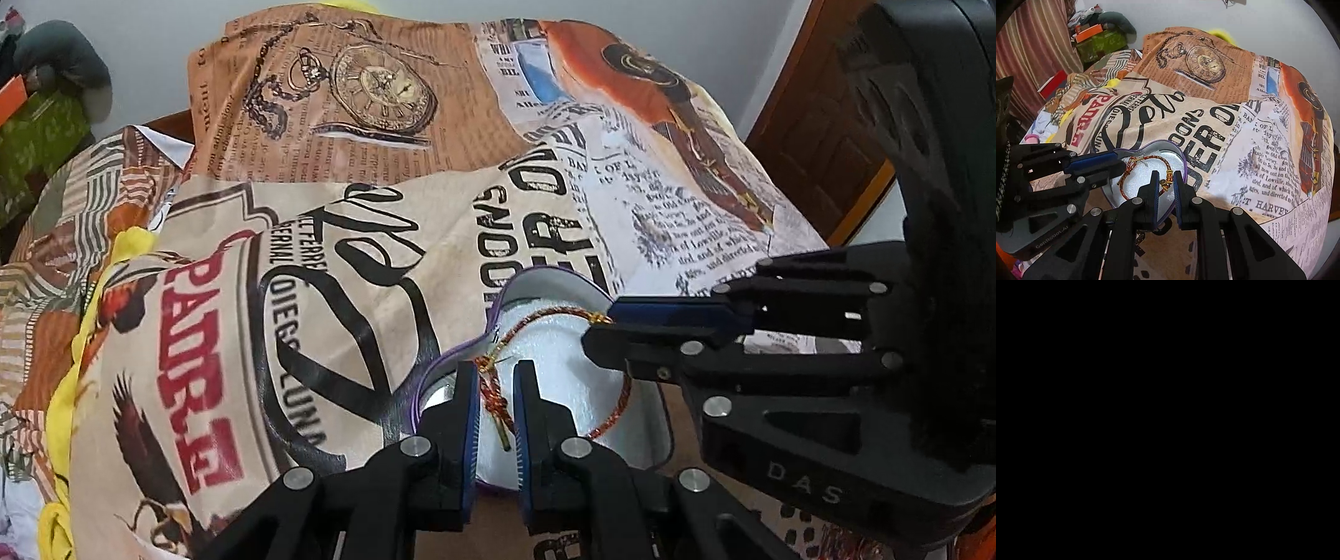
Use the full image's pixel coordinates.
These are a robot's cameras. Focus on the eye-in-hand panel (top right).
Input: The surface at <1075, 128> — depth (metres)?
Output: 0.205 m
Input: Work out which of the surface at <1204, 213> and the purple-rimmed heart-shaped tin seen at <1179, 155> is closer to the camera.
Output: the surface at <1204, 213>
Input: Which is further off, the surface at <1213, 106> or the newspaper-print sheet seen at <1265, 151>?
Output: the surface at <1213, 106>
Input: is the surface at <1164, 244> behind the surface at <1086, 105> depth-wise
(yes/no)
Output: no
